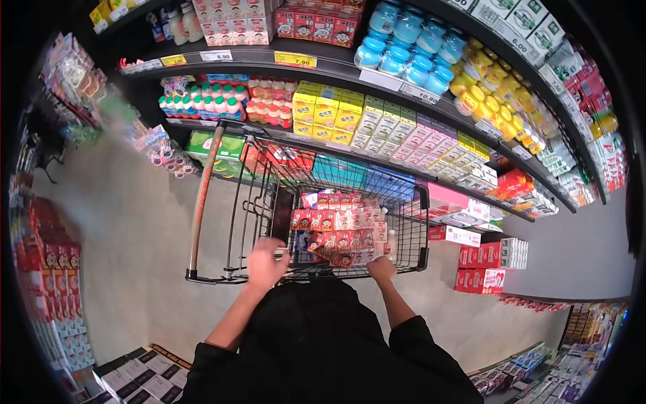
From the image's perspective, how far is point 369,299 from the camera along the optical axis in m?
1.225

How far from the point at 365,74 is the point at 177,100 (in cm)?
69.2

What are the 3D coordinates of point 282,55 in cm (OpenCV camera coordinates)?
(-9.0, -31.5, 34.4)

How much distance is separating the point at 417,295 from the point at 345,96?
1334mm

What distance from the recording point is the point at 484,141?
0.406 m

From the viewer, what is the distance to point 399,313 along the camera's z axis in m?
0.422

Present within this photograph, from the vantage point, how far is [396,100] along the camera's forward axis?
41.4cm

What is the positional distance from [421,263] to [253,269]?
552mm

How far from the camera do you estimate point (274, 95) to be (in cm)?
61.6

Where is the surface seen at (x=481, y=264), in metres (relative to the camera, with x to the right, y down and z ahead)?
(1.054, 0.400, 1.062)

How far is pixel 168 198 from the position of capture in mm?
1181

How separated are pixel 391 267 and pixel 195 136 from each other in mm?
1054

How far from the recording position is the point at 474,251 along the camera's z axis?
46.73 inches

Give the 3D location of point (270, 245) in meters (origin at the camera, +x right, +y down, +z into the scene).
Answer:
(-0.122, 0.089, 0.442)

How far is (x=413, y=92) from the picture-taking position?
0.372 m

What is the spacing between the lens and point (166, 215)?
45.31 inches
